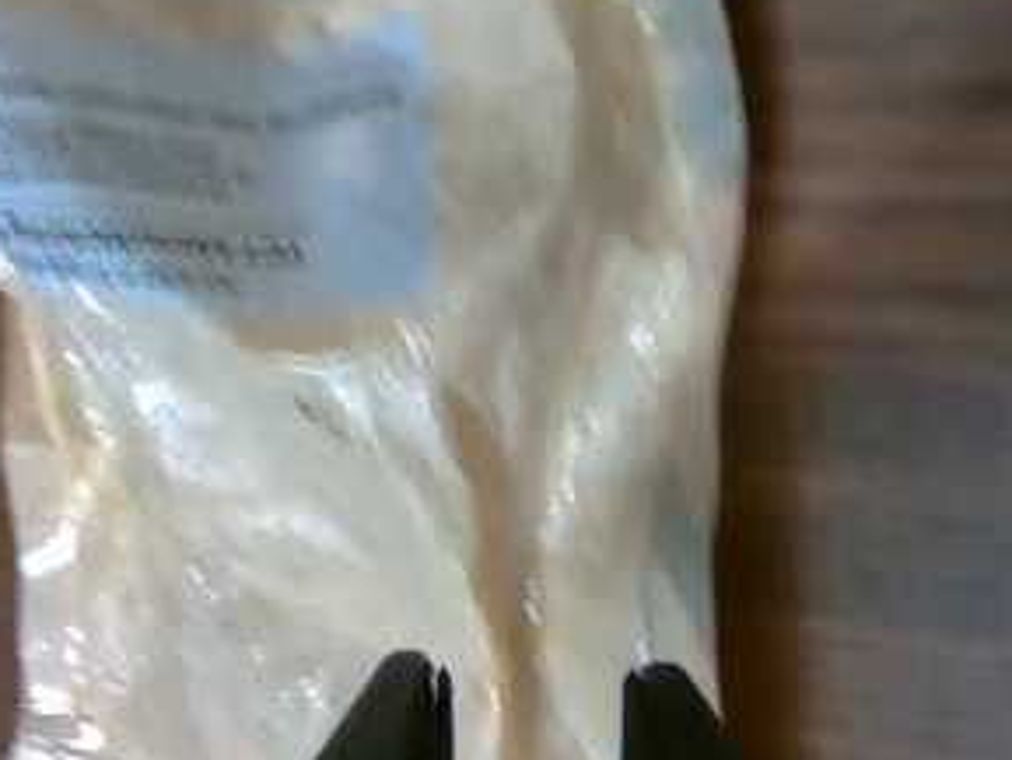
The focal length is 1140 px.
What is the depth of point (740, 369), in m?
0.14
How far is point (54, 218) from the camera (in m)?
0.12
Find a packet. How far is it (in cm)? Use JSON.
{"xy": [250, 57], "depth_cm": 13.1}
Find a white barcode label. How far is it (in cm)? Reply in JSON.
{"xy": [197, 176], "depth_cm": 12.7}
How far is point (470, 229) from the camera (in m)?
0.12
